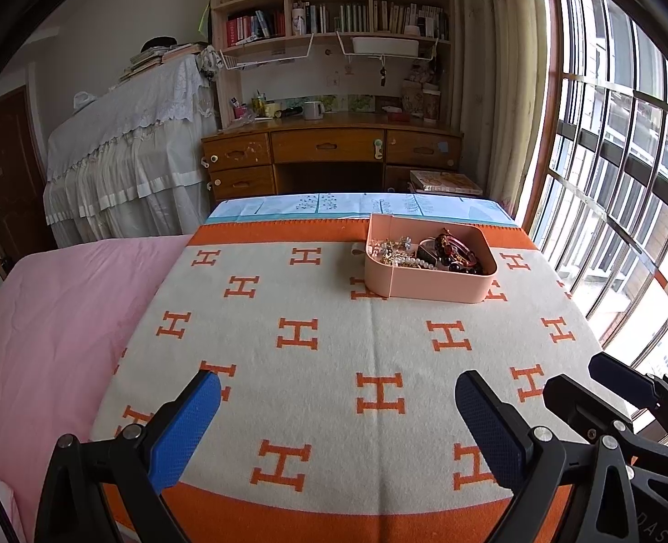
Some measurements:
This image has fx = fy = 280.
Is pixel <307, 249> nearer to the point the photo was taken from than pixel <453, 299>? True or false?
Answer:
False.
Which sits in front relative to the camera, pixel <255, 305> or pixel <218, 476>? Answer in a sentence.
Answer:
Comparing pixel <255, 305> and pixel <218, 476>, the smaller distance from the camera belongs to pixel <218, 476>.
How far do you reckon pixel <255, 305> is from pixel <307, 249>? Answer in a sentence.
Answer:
Between pixel <255, 305> and pixel <307, 249>, the distance is 13.5 cm.
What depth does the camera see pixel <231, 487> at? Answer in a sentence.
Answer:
The camera is separated from pixel <231, 487> by 17.5 cm.
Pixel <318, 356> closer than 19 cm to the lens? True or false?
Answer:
False.
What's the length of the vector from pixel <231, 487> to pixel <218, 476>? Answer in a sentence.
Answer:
Pixel <231, 487> and pixel <218, 476> are 1.6 cm apart.
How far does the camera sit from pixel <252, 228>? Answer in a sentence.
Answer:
The camera's distance to pixel <252, 228> comes out to 50.7 cm.
